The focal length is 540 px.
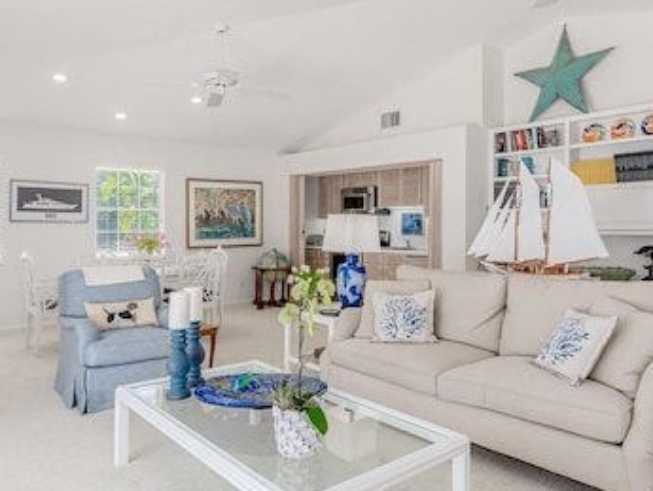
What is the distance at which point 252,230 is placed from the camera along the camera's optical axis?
8.12 metres

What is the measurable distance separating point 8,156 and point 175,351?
4.55 metres

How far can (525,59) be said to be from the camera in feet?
18.9

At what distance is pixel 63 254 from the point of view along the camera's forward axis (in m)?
6.44

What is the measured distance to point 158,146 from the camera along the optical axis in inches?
279

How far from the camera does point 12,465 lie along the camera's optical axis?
2.86m

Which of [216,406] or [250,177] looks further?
[250,177]

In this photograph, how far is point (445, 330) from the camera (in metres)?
3.48

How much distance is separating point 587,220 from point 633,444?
1.68 metres

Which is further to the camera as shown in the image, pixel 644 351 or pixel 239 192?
pixel 239 192

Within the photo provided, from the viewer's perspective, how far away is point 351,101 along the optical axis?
674cm

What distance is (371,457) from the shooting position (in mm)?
2063

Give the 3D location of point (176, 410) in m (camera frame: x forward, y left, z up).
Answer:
(2.53, 0.68, -0.74)

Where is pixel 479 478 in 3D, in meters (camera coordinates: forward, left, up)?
(2.69, -0.75, -1.13)

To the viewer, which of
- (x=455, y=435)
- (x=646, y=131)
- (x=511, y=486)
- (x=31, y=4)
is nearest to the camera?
(x=455, y=435)

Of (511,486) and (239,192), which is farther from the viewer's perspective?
(239,192)

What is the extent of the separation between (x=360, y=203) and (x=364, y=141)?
0.96m

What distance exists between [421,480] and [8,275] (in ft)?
17.2

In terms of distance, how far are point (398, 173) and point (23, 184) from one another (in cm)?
437

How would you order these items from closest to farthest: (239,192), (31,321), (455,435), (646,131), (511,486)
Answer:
(455,435) < (511,486) < (646,131) < (31,321) < (239,192)

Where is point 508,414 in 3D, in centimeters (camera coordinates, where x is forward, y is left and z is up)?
(263, -88, -80)

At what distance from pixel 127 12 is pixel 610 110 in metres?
4.20

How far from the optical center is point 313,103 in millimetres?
6618
